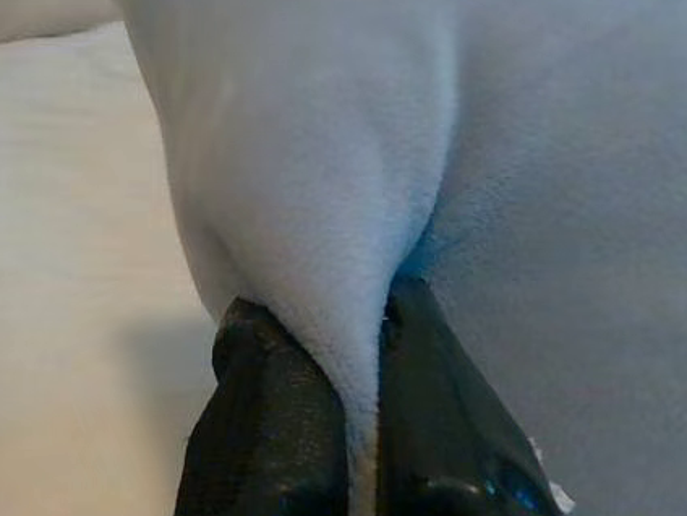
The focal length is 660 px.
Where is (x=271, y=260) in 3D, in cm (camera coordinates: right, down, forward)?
(-0.9, 0.0, 7.9)

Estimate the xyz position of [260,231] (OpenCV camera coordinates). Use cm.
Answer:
(-1.1, -0.3, 8.2)

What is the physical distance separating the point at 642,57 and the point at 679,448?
6.2 centimetres

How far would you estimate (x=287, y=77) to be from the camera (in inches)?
4.00

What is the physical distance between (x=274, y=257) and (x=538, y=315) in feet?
0.147

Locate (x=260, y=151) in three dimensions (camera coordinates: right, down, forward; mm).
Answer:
(-12, -15, 91)

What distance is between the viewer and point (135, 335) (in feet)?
1.420

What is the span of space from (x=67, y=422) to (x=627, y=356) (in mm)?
343

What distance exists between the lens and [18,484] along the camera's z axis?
32.8cm

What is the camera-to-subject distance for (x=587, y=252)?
10.3 cm

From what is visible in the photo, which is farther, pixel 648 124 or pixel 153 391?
pixel 153 391

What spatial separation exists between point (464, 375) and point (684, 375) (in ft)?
0.148

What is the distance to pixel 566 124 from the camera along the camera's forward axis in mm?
107

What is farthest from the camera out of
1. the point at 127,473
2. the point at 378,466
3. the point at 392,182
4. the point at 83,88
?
the point at 83,88

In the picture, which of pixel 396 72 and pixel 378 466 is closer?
pixel 378 466

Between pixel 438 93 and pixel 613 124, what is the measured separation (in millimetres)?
28

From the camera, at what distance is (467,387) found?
0.067 metres

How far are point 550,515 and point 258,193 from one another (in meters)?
0.050

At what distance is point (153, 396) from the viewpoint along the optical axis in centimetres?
38.7

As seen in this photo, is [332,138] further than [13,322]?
No

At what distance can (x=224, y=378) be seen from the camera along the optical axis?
0.230ft

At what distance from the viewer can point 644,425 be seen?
0.095 m

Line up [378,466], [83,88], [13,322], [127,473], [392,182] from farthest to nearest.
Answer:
[83,88]
[13,322]
[127,473]
[392,182]
[378,466]
